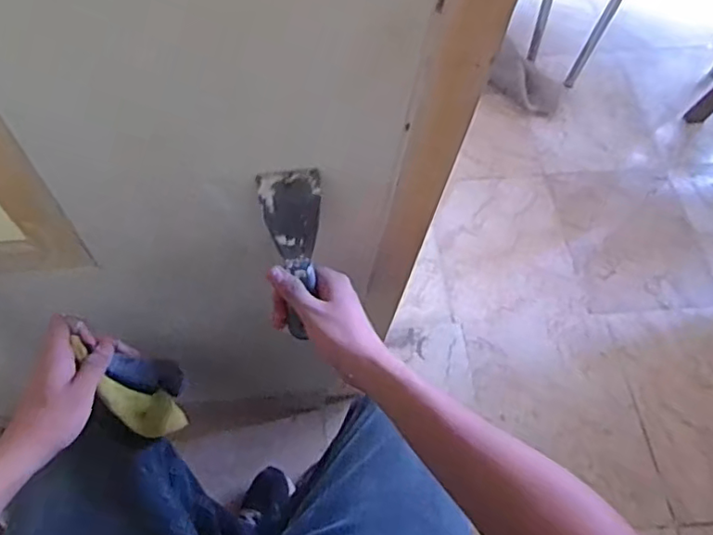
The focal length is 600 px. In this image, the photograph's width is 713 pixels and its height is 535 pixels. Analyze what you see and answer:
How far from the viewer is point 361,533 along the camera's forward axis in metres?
0.592

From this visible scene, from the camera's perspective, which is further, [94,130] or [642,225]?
[642,225]

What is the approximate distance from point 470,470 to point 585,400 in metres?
0.832

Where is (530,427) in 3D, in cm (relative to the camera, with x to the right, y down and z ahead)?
(32.2, 29.9, 117.6)

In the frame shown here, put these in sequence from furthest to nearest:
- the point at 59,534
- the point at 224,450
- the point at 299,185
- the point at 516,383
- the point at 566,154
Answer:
1. the point at 566,154
2. the point at 516,383
3. the point at 224,450
4. the point at 59,534
5. the point at 299,185

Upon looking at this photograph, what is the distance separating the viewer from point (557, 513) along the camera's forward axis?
415mm

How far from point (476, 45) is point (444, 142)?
100 mm

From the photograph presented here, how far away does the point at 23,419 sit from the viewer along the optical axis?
1.538ft

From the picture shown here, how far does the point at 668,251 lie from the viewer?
1.492 m

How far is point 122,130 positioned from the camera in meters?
0.426

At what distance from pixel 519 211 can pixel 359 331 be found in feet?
3.531

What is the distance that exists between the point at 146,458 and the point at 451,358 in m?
0.711

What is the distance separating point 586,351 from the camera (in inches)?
49.64

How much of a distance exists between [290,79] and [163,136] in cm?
11.0

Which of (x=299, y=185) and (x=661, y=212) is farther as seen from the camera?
(x=661, y=212)

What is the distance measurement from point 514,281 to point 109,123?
43.89 inches

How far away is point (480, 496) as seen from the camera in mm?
451

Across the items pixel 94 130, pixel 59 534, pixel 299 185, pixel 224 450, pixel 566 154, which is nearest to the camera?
pixel 94 130

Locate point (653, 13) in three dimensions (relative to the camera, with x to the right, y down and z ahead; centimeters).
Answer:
(94.0, -81.7, 199.4)

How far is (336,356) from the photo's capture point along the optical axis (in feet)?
1.701

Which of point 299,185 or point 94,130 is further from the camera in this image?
point 299,185

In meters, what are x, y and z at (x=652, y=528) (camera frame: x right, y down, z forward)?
(0.520, 0.461, 1.146)

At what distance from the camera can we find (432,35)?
375mm
